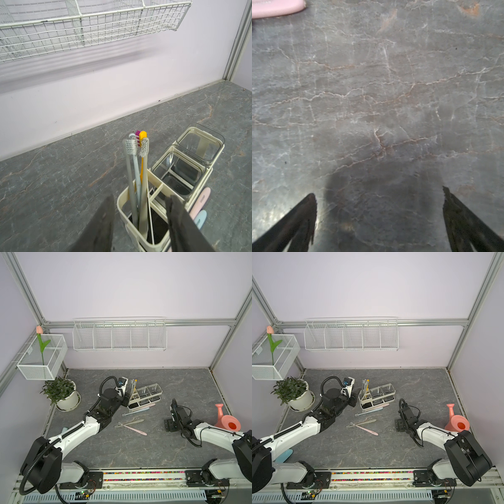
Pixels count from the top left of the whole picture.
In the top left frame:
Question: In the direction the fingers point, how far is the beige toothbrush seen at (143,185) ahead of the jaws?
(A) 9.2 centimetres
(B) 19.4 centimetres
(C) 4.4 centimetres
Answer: A

